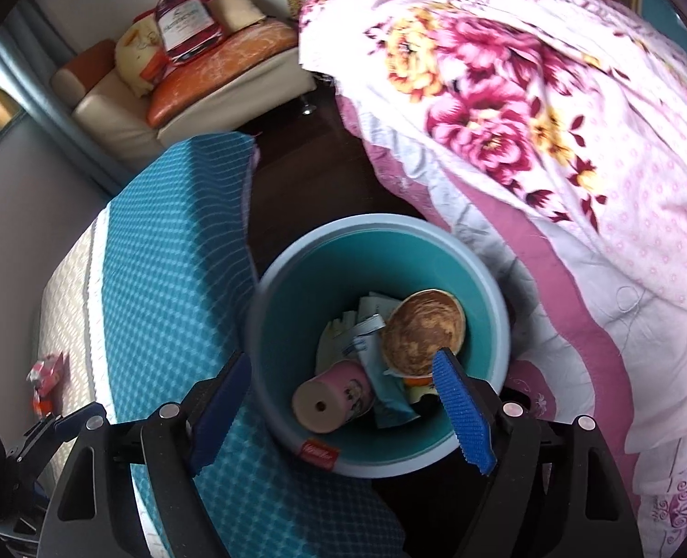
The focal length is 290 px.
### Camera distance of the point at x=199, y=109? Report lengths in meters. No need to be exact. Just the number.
0.81

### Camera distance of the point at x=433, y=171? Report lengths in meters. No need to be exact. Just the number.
0.37

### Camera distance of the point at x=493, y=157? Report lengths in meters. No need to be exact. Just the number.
0.19

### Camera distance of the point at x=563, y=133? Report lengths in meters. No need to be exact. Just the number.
0.14

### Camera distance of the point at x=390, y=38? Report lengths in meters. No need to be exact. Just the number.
0.25

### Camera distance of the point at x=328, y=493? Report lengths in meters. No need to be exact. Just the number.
0.20

